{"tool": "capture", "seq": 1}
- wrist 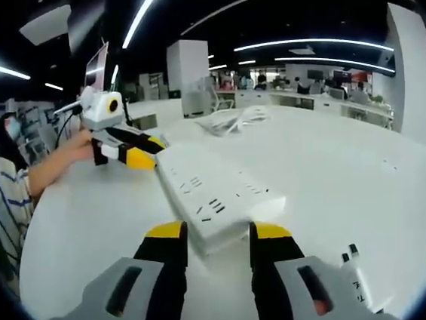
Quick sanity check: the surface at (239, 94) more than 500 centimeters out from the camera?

No.

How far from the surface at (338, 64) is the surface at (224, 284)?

536.3 centimeters

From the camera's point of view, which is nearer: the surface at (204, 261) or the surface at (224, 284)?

The surface at (224, 284) is in front.

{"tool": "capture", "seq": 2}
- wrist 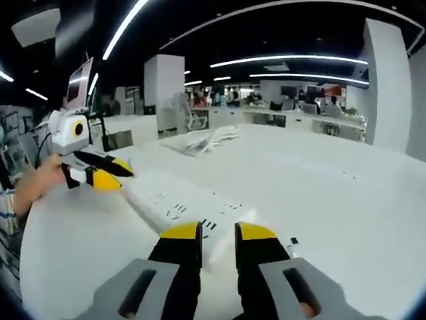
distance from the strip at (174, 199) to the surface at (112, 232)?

Estimated: 10.7 centimeters.

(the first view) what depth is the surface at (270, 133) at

I'd say 40.3 centimeters.

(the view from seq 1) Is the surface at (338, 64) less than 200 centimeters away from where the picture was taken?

No.

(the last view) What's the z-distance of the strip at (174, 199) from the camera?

21.1 centimeters from the camera.

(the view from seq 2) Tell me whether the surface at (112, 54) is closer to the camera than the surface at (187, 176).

No.

